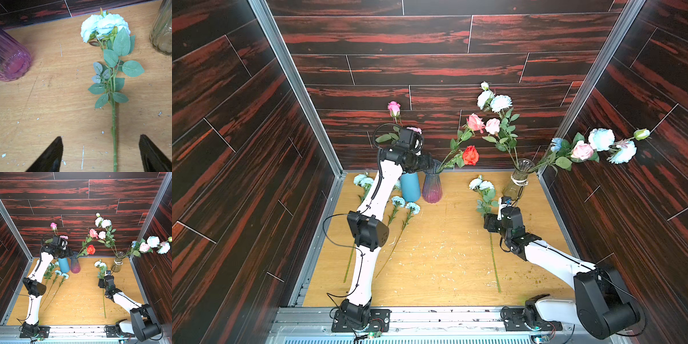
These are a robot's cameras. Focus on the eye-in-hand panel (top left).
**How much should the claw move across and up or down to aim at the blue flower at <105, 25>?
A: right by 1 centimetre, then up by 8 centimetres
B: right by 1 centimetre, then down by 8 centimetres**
A

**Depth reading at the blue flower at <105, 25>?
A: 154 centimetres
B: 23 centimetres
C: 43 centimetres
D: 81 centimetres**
B

